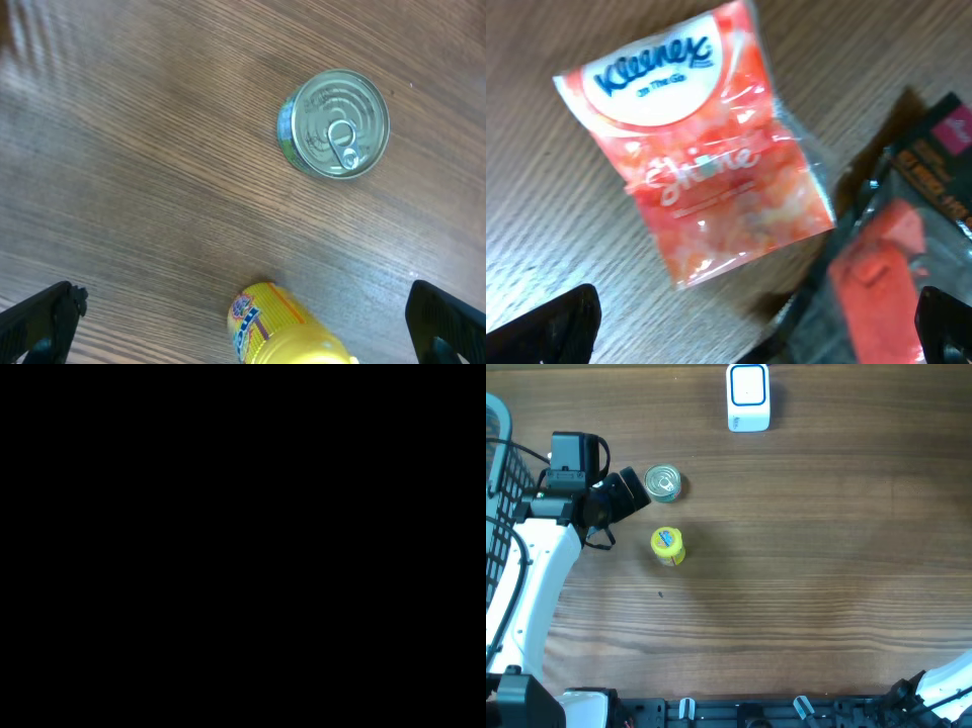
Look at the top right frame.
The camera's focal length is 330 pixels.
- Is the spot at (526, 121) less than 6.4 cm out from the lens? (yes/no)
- no
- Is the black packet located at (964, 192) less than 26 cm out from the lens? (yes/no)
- yes
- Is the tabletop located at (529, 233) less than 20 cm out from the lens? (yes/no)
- yes
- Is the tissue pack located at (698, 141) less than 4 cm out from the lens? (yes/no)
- no
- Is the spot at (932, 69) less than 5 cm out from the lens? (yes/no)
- no
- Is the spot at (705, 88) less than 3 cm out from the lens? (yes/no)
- no
